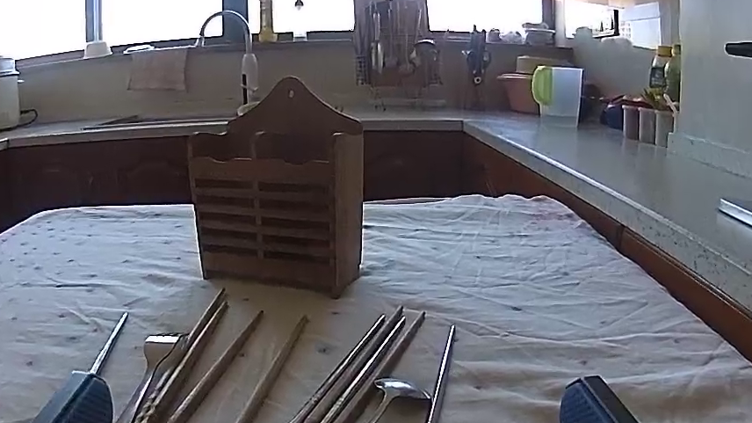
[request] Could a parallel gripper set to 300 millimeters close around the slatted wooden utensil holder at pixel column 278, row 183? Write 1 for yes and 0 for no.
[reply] 1
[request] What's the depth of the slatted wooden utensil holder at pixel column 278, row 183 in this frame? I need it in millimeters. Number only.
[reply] 460
